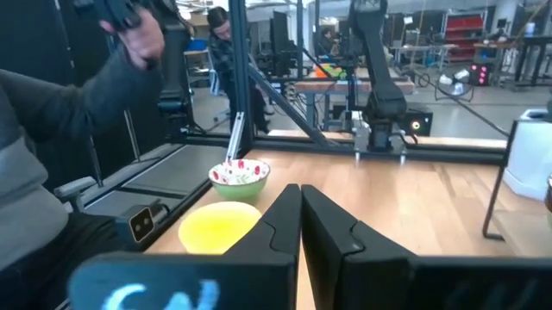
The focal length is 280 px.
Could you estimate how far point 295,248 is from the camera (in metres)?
0.06

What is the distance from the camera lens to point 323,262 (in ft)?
0.25

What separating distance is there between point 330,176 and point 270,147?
0.27 meters

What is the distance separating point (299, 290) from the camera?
352 millimetres

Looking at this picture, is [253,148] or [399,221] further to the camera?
[253,148]

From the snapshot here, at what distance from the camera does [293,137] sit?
918mm

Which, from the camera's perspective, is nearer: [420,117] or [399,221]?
[399,221]

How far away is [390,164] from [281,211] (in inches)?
28.36

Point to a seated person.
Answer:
[28,207]

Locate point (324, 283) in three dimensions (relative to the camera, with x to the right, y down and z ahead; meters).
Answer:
(0.013, 0.035, 0.075)

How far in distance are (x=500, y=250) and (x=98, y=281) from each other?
0.52 meters

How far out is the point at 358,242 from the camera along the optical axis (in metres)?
0.06

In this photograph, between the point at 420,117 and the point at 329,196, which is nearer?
the point at 329,196

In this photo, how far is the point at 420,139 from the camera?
0.86 meters

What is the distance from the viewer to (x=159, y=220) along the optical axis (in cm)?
50.0

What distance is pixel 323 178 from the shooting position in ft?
2.21

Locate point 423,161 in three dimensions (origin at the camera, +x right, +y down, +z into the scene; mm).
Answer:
(391, 19, 733)

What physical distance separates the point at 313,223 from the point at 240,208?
405 millimetres
